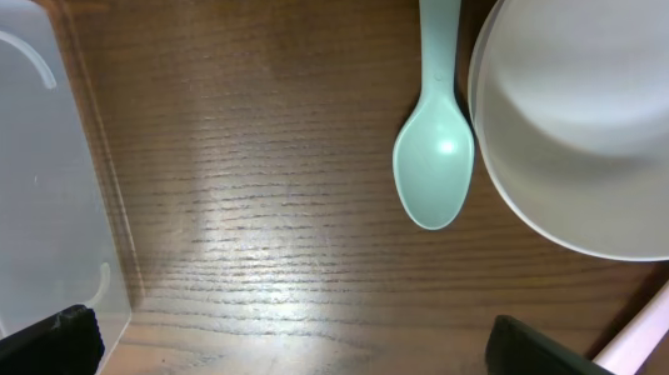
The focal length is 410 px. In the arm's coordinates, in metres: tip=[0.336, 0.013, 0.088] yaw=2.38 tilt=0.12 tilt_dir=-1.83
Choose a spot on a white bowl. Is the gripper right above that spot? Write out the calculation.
White bowl: pixel (592, 110)
Where the gripper would land: (301, 201)
Error right in the image ≈ 0.118 m
Error up in the image ≈ 0.045 m
Image right, in the arm's axes = (cos(yaw), sin(yaw)) = (cos(2.38), sin(2.38)) = (-0.724, 0.690)
Image up, in the arm's axes = (-sin(yaw), cos(yaw)) = (-0.690, -0.724)
Move = error right * image right + error up * image up = 0.118 * (-0.724, 0.690) + 0.045 * (-0.690, -0.724) = (-0.116, 0.049) m
New position = tip + move = (0.336, 0.013) + (-0.116, 0.049) = (0.220, 0.062) m
Distance to move = sqrt((-0.116)^2 + 0.049^2) = 0.126 m
Lined up (within 0.02 m)? 0.126 >= 0.02, so no
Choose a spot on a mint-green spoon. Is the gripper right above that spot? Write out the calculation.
Mint-green spoon: pixel (435, 161)
Where the gripper would land: (301, 201)
Error right in the image ≈ 0.056 m
Error up in the image ≈ 0.023 m
Image right, in the arm's axes = (cos(yaw), sin(yaw)) = (cos(2.38), sin(2.38)) = (-0.724, 0.690)
Image up, in the arm's axes = (-sin(yaw), cos(yaw)) = (-0.690, -0.724)
Move = error right * image right + error up * image up = 0.056 * (-0.724, 0.690) + 0.023 * (-0.690, -0.724) = (-0.056, 0.022) m
New position = tip + move = (0.336, 0.013) + (-0.056, 0.022) = (0.280, 0.035) m
Distance to move = sqrt((-0.056)^2 + 0.022^2) = 0.060 m
Lined up (within 0.02 m)? 0.060 >= 0.02, so no
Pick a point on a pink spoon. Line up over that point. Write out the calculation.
Pink spoon: pixel (649, 329)
Where the gripper would land: (301, 201)
Error right in the image ≈ 0.166 m
Error up in the image ≈ -0.057 m
Image right, in the arm's axes = (cos(yaw), sin(yaw)) = (cos(2.38), sin(2.38)) = (-0.724, 0.690)
Image up, in the arm's axes = (-sin(yaw), cos(yaw)) = (-0.690, -0.724)
Move = error right * image right + error up * image up = 0.166 * (-0.724, 0.690) + (-0.057) * (-0.690, -0.724) = (-0.081, 0.156) m
New position = tip + move = (0.336, 0.013) + (-0.081, 0.156) = (0.255, 0.169) m
Distance to move = sqrt((-0.081)^2 + 0.156^2) = 0.176 m
Lined up to begin with (within 0.02 m)? 0.176 >= 0.02, so no
